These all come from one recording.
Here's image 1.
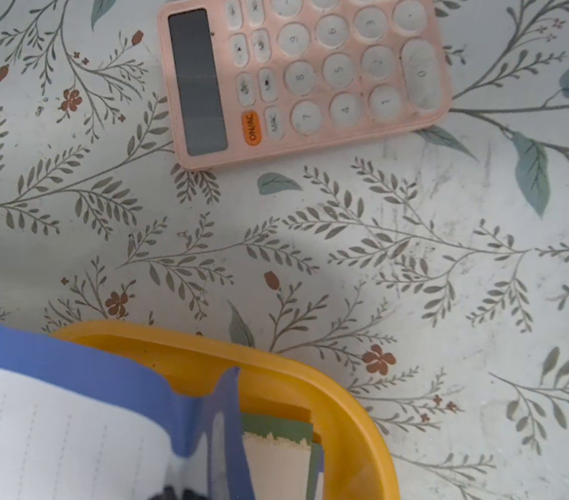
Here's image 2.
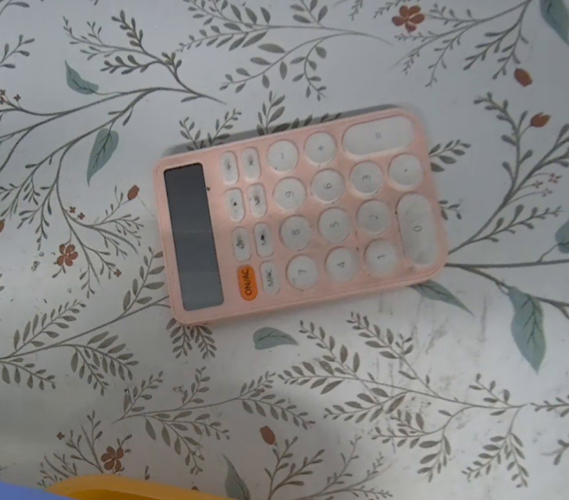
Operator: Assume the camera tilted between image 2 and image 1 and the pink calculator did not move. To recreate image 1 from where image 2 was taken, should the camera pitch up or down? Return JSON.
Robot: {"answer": "down"}
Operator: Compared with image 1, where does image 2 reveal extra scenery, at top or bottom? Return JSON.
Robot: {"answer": "top"}
